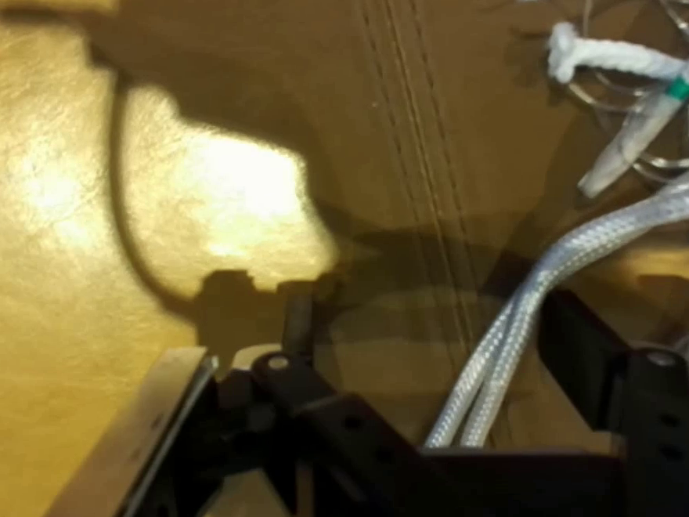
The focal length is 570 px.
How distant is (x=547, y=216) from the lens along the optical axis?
153mm

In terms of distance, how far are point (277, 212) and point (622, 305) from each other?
9.9 cm

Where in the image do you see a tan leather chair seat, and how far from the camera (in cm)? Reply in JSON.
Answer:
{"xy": [28, 217], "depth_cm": 16.0}

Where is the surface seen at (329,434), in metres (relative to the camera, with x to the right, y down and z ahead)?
(-0.002, 0.027, 0.089)

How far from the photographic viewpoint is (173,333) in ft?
0.548

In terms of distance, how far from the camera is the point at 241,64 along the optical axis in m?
0.148

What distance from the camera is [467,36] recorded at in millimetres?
143

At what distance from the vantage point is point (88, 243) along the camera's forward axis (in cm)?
16.2

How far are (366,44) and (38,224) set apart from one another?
0.339 feet

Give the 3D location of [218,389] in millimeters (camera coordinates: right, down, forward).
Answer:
(-26, 27, 119)

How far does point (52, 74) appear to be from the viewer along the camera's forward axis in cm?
15.1

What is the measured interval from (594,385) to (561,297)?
27 mm

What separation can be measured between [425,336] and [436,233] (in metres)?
0.030

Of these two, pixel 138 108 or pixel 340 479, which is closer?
pixel 340 479

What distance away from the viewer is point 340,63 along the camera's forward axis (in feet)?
0.482

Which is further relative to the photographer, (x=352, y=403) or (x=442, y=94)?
(x=442, y=94)

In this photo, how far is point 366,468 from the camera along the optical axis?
81mm

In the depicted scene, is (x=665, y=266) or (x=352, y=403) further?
(x=665, y=266)
